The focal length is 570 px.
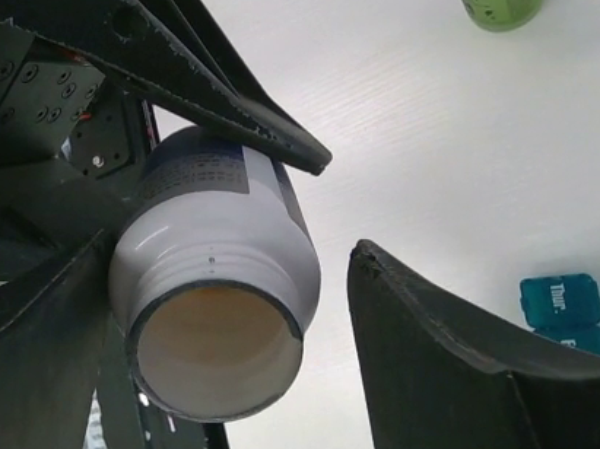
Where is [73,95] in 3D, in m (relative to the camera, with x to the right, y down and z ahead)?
(-0.075, -0.043, 0.181)

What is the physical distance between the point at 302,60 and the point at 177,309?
1.208 feet

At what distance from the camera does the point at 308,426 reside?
0.43 metres

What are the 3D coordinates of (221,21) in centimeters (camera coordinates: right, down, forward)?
(-6.9, -18.0, 48.8)

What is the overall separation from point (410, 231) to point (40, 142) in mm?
280

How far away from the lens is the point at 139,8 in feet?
0.41

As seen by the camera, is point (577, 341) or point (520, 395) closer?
point (520, 395)

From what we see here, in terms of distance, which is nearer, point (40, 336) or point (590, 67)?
point (40, 336)

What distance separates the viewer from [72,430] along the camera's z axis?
114 millimetres

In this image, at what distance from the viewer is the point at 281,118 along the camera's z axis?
17.5 centimetres

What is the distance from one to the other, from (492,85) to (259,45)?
0.19 metres

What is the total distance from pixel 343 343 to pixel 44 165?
28.0cm

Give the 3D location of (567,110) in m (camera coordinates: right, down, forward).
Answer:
(0.167, -0.073, 0.372)

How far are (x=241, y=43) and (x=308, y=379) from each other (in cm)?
27.8

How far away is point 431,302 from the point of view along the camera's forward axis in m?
0.10

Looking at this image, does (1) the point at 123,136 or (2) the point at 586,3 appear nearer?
(2) the point at 586,3

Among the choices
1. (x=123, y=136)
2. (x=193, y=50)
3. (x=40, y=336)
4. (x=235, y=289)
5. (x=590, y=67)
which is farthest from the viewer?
(x=123, y=136)

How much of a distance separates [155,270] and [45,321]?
26mm

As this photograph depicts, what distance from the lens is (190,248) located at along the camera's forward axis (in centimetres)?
11.7

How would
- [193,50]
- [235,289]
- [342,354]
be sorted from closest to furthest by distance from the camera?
[235,289]
[193,50]
[342,354]

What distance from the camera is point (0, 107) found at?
0.484 ft

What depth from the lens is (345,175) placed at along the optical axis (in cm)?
42.9

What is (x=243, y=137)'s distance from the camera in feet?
0.52
